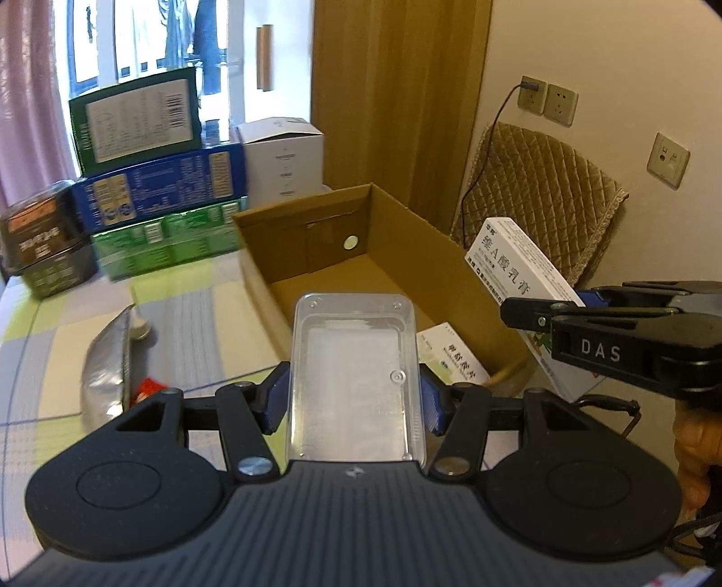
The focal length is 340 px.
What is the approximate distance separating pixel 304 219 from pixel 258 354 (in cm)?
19.1

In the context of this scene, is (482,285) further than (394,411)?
Yes

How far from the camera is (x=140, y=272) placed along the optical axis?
489mm

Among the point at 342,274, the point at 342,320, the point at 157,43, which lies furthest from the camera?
the point at 157,43

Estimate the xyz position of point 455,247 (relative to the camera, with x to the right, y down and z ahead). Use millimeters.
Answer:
(114, -47, 373)

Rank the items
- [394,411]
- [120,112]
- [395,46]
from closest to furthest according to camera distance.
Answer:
[394,411] → [120,112] → [395,46]

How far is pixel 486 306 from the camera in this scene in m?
0.355

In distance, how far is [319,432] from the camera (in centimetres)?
12.2

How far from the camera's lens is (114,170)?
1.240 feet

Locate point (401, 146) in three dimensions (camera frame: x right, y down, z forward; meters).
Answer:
(0.119, -0.365, 0.809)

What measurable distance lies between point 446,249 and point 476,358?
0.451 feet

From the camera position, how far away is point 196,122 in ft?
1.301

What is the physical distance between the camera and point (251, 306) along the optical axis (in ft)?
1.512

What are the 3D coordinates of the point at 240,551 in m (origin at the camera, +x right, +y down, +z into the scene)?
(-0.018, 0.040, 0.038)

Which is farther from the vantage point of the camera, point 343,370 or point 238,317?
point 238,317

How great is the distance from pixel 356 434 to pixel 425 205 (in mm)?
938

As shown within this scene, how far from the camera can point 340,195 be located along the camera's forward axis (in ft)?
1.516

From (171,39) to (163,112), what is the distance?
1612 millimetres

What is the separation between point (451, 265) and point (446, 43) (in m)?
0.658

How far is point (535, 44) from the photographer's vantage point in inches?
22.65

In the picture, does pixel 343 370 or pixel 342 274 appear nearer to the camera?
pixel 343 370

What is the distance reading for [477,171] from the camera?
819 mm

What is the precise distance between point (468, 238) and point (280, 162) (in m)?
0.600
